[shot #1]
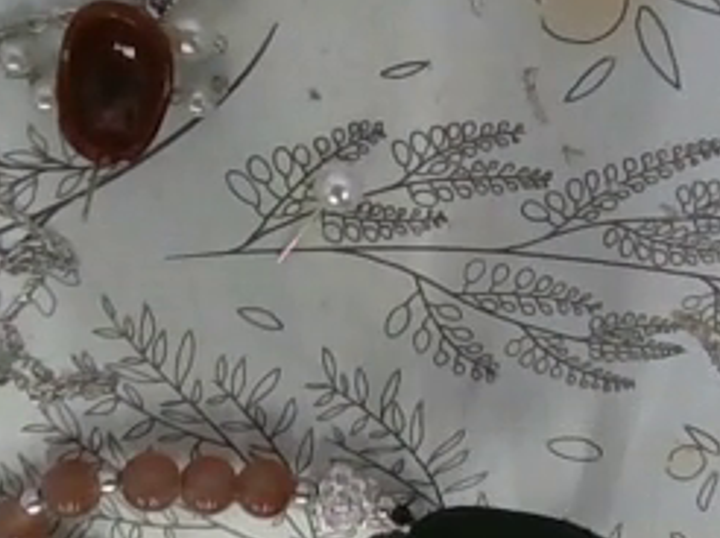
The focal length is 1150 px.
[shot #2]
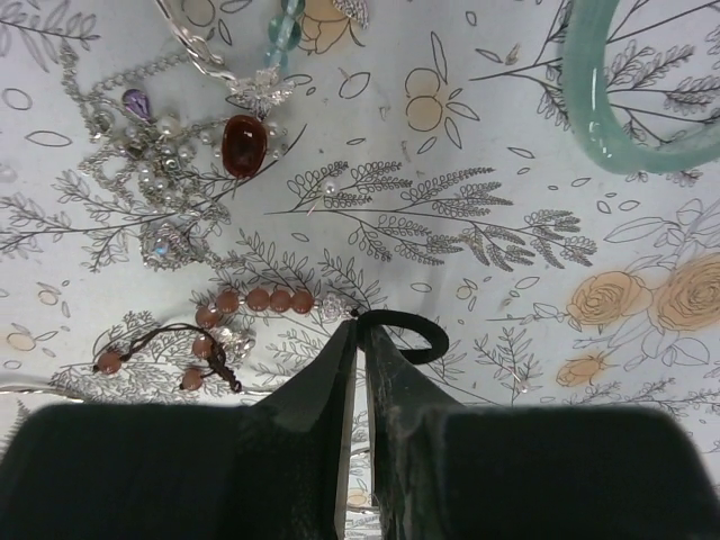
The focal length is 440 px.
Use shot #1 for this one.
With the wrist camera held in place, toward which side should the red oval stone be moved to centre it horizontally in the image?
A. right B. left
A

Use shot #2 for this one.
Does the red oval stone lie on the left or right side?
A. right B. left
B

